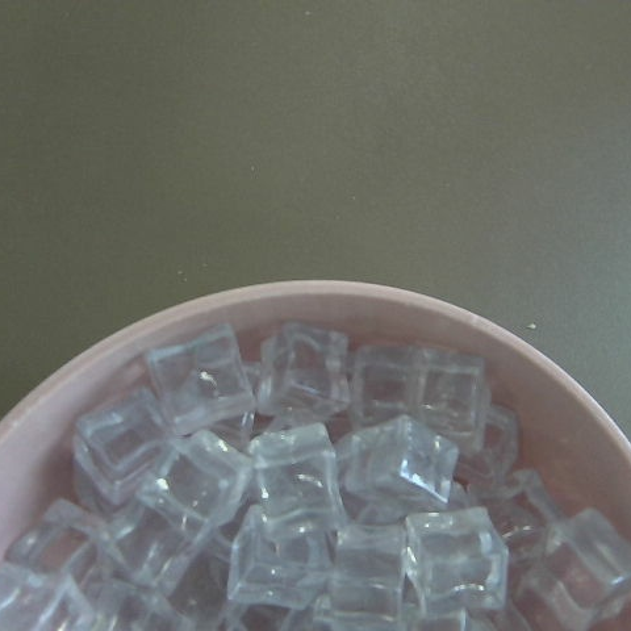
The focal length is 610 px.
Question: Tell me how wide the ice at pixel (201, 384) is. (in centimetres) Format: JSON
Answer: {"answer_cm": 2.5}

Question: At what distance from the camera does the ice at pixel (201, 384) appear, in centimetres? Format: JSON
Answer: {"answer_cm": 17.2}

